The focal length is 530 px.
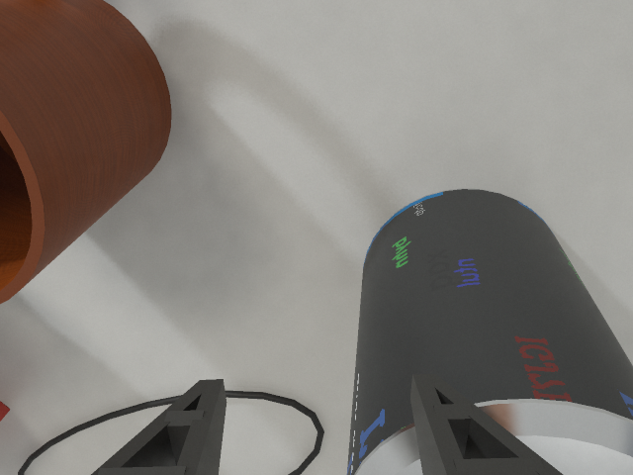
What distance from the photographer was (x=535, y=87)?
0.561 feet

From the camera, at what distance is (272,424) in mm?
258

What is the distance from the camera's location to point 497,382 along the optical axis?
102 millimetres

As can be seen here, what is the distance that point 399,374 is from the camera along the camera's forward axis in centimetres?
11.8

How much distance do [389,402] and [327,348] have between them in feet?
0.391

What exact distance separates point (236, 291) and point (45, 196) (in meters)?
0.112

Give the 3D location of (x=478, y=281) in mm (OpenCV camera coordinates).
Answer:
(41, 11, 133)

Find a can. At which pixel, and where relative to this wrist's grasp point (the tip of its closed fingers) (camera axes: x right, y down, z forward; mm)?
(486,336), offset (37, -4, 23)

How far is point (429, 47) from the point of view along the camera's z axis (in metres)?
0.169

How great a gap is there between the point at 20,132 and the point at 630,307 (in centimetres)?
21.3

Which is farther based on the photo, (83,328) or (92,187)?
(83,328)

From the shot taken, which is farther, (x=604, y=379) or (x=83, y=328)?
(x=83, y=328)

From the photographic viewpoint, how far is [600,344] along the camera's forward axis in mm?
117

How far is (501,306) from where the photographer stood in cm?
12.3

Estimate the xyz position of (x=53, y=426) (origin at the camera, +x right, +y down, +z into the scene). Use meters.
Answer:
(-0.139, 0.100, 0.279)

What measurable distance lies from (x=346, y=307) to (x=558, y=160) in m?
0.098

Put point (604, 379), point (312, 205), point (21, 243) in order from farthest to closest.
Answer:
1. point (312, 205)
2. point (21, 243)
3. point (604, 379)

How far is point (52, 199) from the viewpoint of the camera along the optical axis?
0.401 ft
